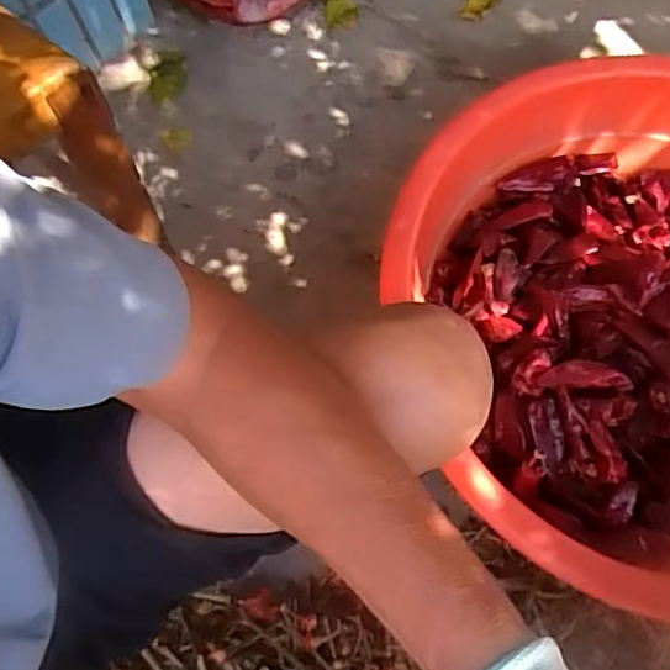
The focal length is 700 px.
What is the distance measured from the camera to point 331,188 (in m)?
0.949

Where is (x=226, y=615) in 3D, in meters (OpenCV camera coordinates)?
(-0.109, 0.288, 0.759)

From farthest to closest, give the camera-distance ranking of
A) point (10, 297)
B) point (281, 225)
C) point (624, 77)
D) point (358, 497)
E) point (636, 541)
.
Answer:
point (281, 225)
point (624, 77)
point (636, 541)
point (358, 497)
point (10, 297)

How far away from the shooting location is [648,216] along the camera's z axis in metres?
0.784

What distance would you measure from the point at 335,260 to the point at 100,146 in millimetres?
388

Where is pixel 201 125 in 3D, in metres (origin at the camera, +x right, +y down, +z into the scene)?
(-0.187, -0.301, 0.993)

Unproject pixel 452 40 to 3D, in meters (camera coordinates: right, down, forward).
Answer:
(0.178, -0.448, 1.014)

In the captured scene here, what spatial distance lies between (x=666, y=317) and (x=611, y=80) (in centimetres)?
29.3

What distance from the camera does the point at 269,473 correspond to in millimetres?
331

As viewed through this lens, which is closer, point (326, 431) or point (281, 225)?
point (326, 431)

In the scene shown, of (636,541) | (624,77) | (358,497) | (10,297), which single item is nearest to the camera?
(10,297)

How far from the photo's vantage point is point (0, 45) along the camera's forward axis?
1.751ft

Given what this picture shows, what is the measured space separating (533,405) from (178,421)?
1.241 feet

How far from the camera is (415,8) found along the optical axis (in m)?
1.037

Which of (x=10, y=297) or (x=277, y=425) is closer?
(x=10, y=297)

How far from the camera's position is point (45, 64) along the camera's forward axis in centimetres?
51.4

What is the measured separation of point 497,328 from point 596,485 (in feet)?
0.569

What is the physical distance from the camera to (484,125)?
718mm

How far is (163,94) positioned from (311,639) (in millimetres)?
747

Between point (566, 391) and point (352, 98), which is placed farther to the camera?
point (352, 98)

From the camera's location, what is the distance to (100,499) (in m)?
0.428

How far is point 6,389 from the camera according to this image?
288mm

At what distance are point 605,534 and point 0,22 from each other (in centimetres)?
64.8
